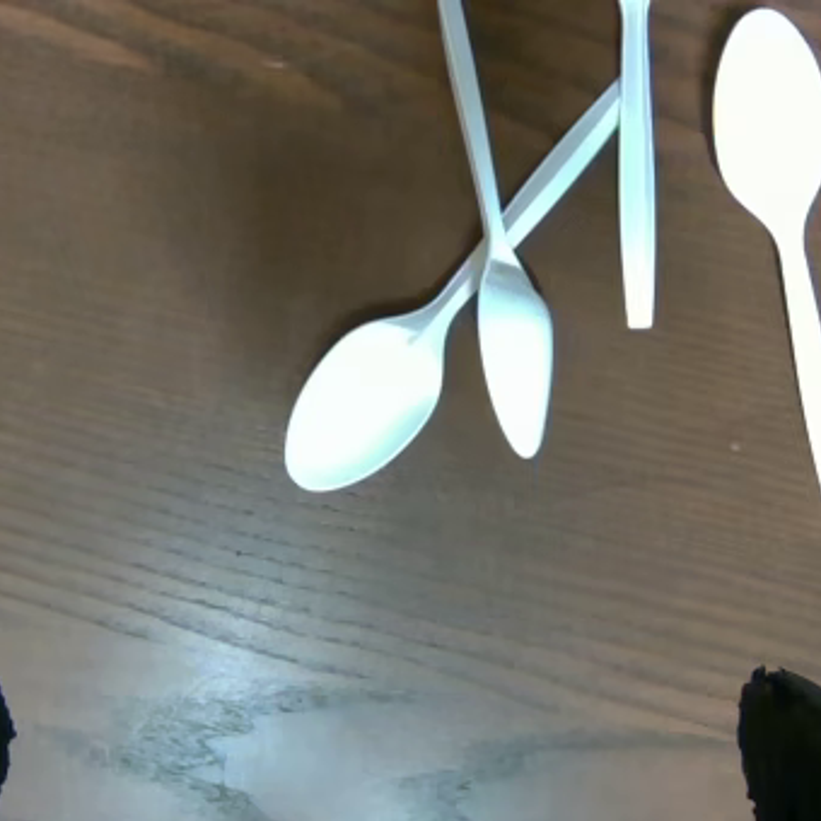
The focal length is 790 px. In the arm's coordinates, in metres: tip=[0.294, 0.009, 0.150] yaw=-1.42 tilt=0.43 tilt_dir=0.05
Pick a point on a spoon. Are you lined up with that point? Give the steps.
Spoon: pixel (771, 88)
Spot straight below the gripper: (339, 523)
Gap right in the picture ≈ 0.131 m
Gap up in the picture ≈ 0.139 m
Picture right, in the arm's axes = (cos(yaw), sin(yaw)) = (cos(-1.42), sin(-1.42)) = (0.150, -0.989)
Picture up, in the arm's axes = (-sin(yaw), cos(yaw)) = (0.989, 0.150)
Move = gap right × picture right + gap up × picture up = 0.131 × (0.150, -0.989) + 0.139 × (0.989, 0.150) = (0.157, -0.109) m
Target = tip + move = (0.294, 0.009) + (0.157, -0.109) = (0.451, -0.100) m
Length of the move = √(0.157² + (-0.109)²) = 0.191 m
Lined up (within 0.02 m)? 0.191 ≥ 0.02, so no
